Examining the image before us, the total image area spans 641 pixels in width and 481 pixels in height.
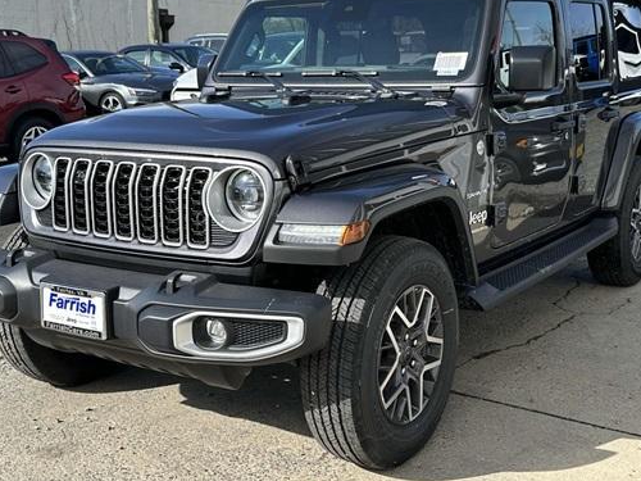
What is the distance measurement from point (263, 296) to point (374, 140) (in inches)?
34.7

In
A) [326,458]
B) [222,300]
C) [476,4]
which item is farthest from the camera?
[476,4]

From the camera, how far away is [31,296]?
325 cm

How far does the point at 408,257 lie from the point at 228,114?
3.19 feet

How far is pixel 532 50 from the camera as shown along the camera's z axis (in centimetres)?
386

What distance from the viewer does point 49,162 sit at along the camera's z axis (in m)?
3.51

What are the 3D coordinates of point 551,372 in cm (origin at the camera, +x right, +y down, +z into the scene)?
(114, 65, 427)

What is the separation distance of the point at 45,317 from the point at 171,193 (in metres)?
0.67

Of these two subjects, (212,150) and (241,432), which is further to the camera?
(241,432)

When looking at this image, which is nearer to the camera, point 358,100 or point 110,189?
point 110,189

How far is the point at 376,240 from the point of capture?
3.27 meters

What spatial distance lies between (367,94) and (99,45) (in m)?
28.6

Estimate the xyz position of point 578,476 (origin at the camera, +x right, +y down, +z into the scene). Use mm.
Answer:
(974, 889, 3268)

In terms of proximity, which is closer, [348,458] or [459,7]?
[348,458]

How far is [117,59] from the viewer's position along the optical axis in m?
15.8

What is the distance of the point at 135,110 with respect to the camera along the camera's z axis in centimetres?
382

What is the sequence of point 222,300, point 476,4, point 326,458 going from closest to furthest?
point 222,300 < point 326,458 < point 476,4

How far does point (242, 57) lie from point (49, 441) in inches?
89.7

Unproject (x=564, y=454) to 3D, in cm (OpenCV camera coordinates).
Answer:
(97, 85, 344)

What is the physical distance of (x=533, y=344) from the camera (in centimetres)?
467

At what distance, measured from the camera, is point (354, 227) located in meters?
2.90

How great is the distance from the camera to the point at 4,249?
12.1ft

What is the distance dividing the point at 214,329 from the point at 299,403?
1146 mm
